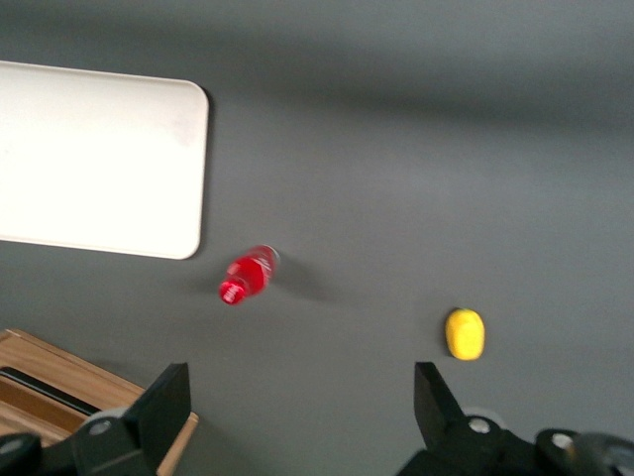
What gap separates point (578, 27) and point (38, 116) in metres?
0.81

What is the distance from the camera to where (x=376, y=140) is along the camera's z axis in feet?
1.88

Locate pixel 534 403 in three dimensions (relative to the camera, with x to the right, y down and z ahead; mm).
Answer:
(352, 273, 626)

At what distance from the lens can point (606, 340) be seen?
2.006ft

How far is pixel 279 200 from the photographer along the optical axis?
0.59 m

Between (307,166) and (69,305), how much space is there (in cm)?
44.4

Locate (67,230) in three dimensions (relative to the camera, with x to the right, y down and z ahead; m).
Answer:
(-0.399, -0.012, 0.595)

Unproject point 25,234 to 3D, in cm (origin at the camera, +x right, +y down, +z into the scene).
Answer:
(-46.8, -0.6, 59.7)

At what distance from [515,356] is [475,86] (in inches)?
16.89

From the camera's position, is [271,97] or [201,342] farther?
[201,342]

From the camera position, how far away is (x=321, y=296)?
60.6 cm

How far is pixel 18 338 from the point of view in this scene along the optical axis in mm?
597

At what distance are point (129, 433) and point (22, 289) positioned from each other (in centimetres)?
66.6

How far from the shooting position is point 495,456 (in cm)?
8.4

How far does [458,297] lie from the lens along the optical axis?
60.4 centimetres

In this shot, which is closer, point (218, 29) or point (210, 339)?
point (218, 29)

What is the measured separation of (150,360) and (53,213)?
277 mm

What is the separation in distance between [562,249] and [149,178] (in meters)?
0.65

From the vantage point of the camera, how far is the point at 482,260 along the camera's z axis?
1.955 feet

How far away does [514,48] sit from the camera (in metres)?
0.56
